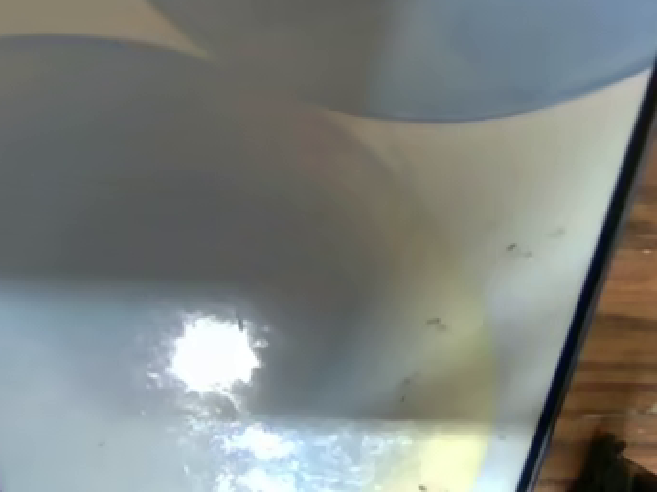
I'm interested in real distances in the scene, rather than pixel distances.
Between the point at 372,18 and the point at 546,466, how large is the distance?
7.1 cm

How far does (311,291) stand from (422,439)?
0.098 feet

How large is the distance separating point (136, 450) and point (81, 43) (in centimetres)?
5.6

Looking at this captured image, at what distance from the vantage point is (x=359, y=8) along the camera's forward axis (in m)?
0.06

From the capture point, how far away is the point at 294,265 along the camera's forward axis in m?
0.08

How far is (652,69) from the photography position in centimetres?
7.2

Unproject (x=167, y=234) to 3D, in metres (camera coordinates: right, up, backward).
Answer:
(-0.019, 0.001, -0.072)

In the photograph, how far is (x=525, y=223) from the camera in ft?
0.26

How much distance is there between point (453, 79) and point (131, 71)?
0.03 meters

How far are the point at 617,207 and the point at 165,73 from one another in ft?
0.18

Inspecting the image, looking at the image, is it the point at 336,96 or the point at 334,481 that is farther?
the point at 334,481

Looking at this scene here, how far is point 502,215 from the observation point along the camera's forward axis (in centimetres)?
7.7

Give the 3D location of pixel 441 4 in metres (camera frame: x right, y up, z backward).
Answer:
(0.011, 0.024, -0.065)

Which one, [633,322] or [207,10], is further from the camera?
[633,322]

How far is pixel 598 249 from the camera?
0.08m

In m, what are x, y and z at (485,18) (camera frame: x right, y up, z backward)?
(0.015, 0.023, -0.066)

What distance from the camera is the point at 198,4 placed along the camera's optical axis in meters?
0.06

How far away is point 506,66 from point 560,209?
19 millimetres

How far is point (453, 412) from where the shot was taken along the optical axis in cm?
8.9

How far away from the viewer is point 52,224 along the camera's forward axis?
70 millimetres
